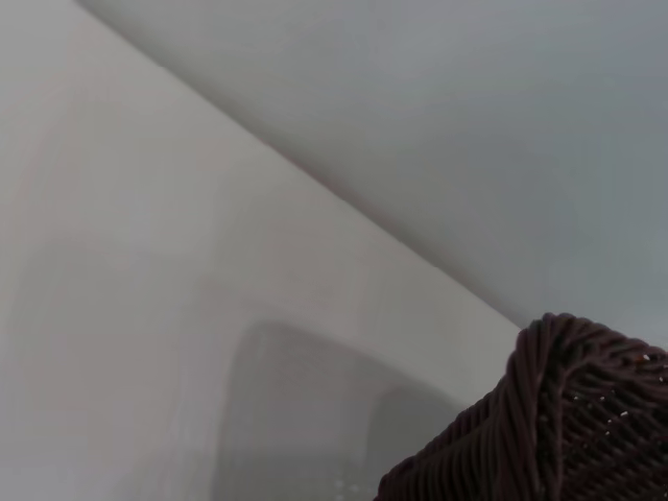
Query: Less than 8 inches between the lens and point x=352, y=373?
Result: no
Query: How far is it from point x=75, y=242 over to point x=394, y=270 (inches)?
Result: It comes to 7.9 inches.
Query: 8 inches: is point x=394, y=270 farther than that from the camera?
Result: yes
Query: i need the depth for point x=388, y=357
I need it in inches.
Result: 14.4 inches from the camera.
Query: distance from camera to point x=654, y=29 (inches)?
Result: Roughly 11.5 inches.
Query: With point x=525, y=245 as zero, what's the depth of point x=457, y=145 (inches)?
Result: My estimate is -2.2 inches.
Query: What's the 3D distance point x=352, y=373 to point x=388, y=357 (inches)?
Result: I get 1.3 inches.
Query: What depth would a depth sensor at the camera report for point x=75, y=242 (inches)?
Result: Its depth is about 10.8 inches.
